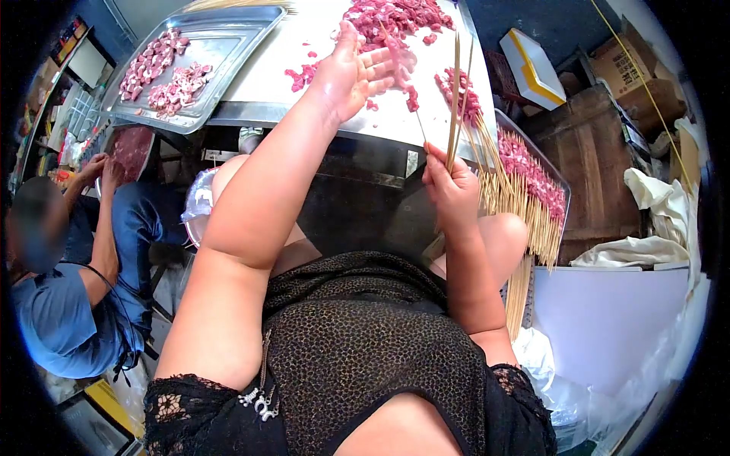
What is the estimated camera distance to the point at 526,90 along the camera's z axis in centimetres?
64.3

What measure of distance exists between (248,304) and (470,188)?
0.294 metres

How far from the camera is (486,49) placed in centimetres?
71.3

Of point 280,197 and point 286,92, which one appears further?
point 286,92

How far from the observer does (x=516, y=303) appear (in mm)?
649

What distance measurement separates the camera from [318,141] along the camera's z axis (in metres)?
0.249

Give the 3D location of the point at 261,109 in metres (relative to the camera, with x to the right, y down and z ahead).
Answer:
(-0.163, -0.181, 0.326)

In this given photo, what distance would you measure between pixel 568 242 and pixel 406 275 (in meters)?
0.819

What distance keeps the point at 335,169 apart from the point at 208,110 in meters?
0.596

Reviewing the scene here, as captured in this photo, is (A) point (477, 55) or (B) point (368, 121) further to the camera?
(A) point (477, 55)

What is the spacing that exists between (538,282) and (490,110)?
649mm

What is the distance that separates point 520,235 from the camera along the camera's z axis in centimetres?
38.4

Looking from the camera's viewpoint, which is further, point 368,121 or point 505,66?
point 505,66

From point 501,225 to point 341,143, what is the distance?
66.5cm

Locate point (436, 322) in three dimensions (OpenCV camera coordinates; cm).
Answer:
(8.8, 11.9, 24.5)

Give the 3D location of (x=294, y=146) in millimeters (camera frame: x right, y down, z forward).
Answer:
(-71, -78, 233)

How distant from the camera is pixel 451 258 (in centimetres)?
32.4

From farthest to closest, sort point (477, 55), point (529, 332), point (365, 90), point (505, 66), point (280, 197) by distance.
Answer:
point (505, 66) → point (529, 332) → point (477, 55) → point (365, 90) → point (280, 197)

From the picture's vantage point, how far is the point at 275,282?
319 millimetres

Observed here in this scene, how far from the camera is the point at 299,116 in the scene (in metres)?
0.229

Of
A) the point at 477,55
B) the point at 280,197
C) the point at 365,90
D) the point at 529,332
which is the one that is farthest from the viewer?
the point at 529,332

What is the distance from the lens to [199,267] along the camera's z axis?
193 millimetres

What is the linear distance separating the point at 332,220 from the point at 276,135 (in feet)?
2.212
